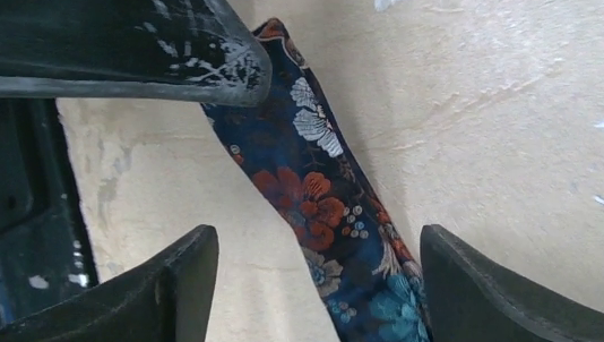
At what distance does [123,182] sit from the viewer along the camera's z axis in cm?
23.4

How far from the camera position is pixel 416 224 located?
168 mm

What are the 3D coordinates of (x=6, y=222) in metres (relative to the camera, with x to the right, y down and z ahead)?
(-0.152, 0.027, 0.258)

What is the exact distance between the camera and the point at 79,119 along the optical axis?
250 mm

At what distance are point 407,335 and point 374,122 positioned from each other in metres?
0.073

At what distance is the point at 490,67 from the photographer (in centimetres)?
15.7

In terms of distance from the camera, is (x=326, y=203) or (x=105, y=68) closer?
(x=105, y=68)

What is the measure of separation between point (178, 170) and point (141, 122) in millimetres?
31

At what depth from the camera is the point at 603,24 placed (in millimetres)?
142

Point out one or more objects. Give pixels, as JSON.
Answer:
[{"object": "tie", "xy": [333, 208]}]

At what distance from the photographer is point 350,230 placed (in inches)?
6.19

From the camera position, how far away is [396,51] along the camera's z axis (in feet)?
0.565

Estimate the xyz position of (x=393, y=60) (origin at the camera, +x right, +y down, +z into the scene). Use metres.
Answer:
(0.032, -0.039, 0.173)

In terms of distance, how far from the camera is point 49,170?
25.5 centimetres

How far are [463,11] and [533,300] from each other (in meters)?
0.109

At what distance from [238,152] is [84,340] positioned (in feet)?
0.295

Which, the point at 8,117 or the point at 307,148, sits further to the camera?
the point at 8,117
